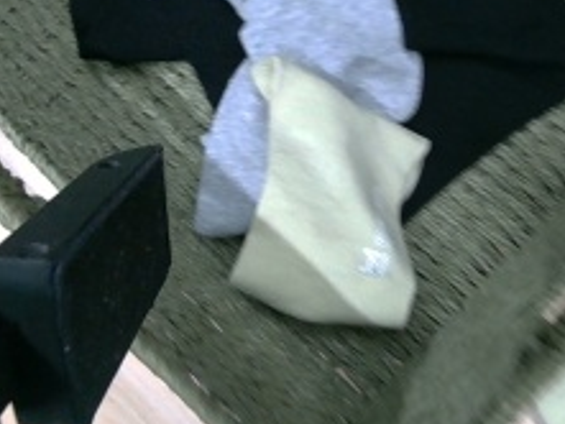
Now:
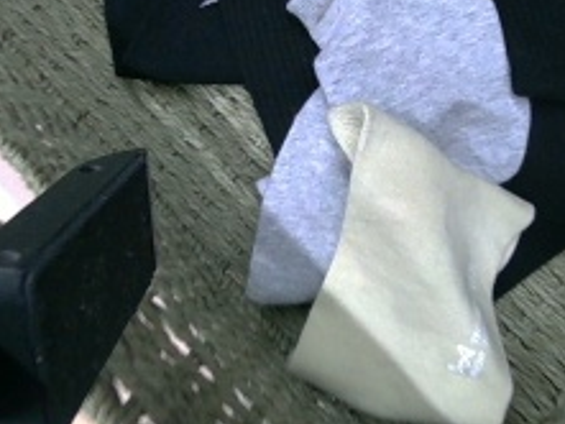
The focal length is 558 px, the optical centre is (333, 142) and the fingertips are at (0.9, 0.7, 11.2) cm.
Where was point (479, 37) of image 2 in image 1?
[375, 6]
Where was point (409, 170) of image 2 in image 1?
[317, 106]
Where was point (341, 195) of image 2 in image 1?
[266, 137]
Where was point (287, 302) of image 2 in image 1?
[230, 233]
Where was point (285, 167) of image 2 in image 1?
[222, 120]
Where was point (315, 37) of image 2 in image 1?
[240, 13]
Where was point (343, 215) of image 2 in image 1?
[268, 152]
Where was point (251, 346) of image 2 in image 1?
[199, 268]
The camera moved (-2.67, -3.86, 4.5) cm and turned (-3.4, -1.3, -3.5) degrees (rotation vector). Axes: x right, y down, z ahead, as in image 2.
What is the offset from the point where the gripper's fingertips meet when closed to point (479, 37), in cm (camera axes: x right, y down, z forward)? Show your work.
Match in image 1: (375, 6)
Lens distortion: small
Without the rotation = (375, 6) rotated by (3.4, 1.3, 3.5) degrees = (398, -27)
Parallax in x = 398 - 479 = -81 px
Pixels from centre = 398 - 333 = 65 px
Depth = (focal length × move right - pixels from centre × move ahead) / parallax = (558 × (-2.67) - 65 × 4.5) / (-81) = (-1489.86 - 292.5) / (-81) = -1782.36 / (-81) = 22.0 cm
Right of the camera = (x - centre x) × depth / focal length = (479 - 333) × 22.0 / 558 = 5.8 cm
Down from the camera = (y - centre y) × depth / focal length = (37 - 142) × 22.0 / 558 = -4.1 cm
From the fingertips = (right, down, depth) - fingertips = (5.8, -4.1, 22.0) - (0.9, 0.7, 11.2) = (4.9, -4.8, 10.8) cm
Is that point where the fingertips would close? no
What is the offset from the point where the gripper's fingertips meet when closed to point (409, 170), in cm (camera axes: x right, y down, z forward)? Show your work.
Match in image 1: (317, 106)
Lens distortion: small
Without the rotation = (317, 106) rotated by (3.4, 1.3, 3.5) degrees = (333, 72)
Parallax in y = 72 - 170 = -98 px
Pixels from centre = 72 - 142 = -70 px
Depth = (focal length × move down - pixels from centre × move ahead) / parallax = (558 × (-3.86) - (-70) × 4.5) / (-98) = (-2153.88 - (-315)) / (-98) = -1838.88 / (-98) = 18.8 cm
Right of the camera = (x - centre x) × depth / focal length = (409 - 333) × 18.8 / 558 = 2.6 cm
Down from the camera = (y - centre y) × depth / focal length = (170 - 142) × 18.8 / 558 = 0.9 cm
From the fingertips = (right, down, depth) - fingertips = (2.6, 0.9, 18.8) - (0.9, 0.7, 11.2) = (1.7, 0.2, 7.6) cm
Is that point where the fingertips would close? no
